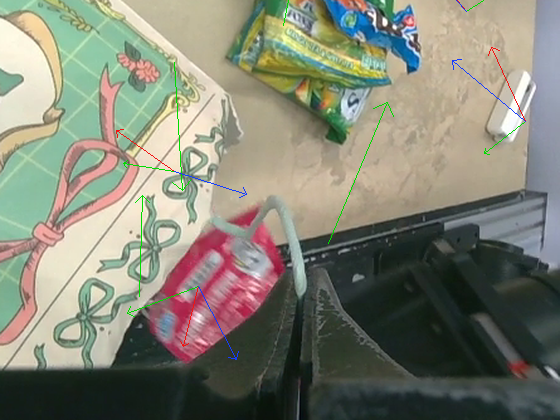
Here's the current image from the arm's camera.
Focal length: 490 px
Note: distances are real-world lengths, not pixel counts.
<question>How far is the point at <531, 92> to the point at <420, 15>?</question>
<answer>232 millimetres.</answer>
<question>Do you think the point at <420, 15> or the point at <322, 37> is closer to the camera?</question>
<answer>The point at <322, 37>.</answer>
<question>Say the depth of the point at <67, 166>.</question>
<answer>183 millimetres.</answer>
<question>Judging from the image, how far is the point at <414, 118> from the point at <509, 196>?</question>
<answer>259 millimetres.</answer>
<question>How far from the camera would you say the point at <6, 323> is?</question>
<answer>164 millimetres.</answer>
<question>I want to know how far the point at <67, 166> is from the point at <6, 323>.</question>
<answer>56 millimetres.</answer>
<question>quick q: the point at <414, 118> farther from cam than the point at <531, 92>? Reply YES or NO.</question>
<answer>NO.</answer>
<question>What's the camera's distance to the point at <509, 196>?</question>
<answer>721 millimetres.</answer>
